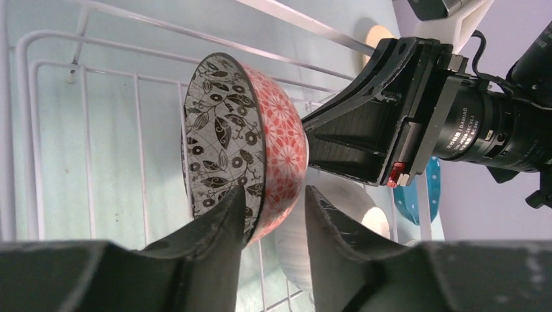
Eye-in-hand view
Where along the depth axis is the point at 122,109, counting from the camera in cm?
Answer: 19.4 cm
How far is the point at 288,84 from the point at 127,76 in cm?
Answer: 16.7 cm
Which is at less depth: the point at 127,76 or the point at 396,215?
Answer: the point at 127,76
If I drew a straight line from the point at 506,95 to the point at 479,194, how long would it be in cm?
Answer: 51.2 cm
how far is the point at 335,225 from the point at 122,109 in real life
I need it in cm.
Answer: 17.4 cm
Which sits further from the lens, the point at 506,95 or the point at 335,225?
Answer: the point at 506,95
Which is the more faraway one, the point at 479,194 or the point at 288,84?
Answer: the point at 479,194
